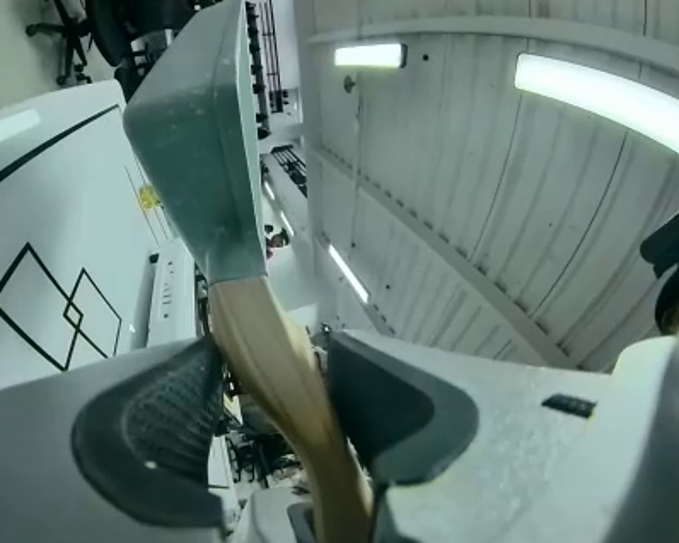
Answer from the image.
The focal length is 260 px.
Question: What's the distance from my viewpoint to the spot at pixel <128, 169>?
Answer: Maybe 328 mm.

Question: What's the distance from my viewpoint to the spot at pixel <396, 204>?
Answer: Maybe 3002 mm.

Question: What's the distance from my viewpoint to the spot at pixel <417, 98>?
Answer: Maybe 2096 mm.

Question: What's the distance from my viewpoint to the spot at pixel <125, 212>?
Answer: Maybe 305 mm.

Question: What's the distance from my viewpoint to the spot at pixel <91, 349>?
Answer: Maybe 182 mm.

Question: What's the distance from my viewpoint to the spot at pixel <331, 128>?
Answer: Maybe 3696 mm.

